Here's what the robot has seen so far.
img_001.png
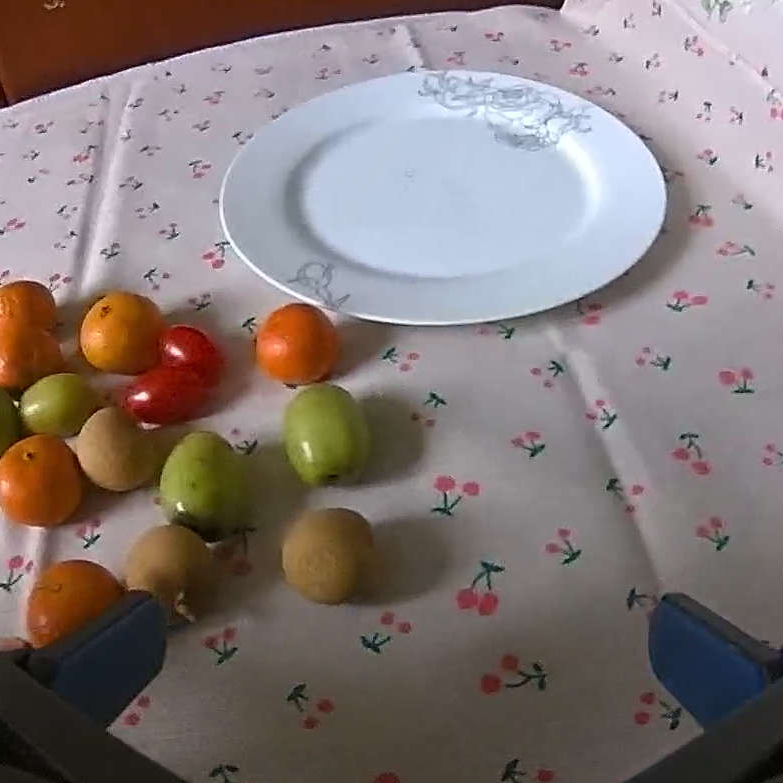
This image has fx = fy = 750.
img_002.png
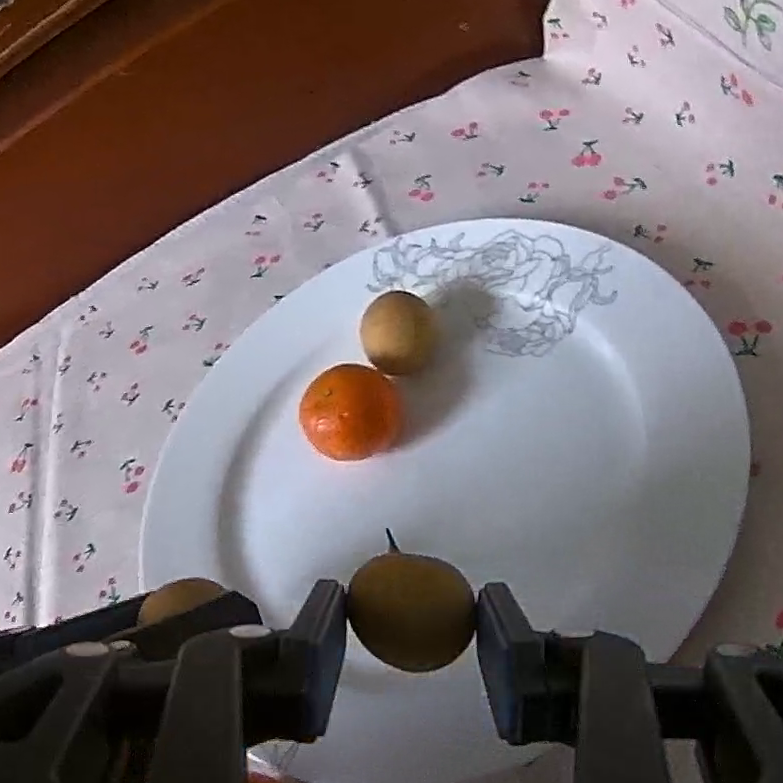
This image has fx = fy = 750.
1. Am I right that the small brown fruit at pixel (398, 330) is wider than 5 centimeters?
No.
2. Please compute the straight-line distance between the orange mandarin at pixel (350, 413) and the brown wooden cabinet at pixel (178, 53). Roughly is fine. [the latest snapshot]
From the orange mandarin at pixel (350, 413) to the brown wooden cabinet at pixel (178, 53) it is 21 centimeters.
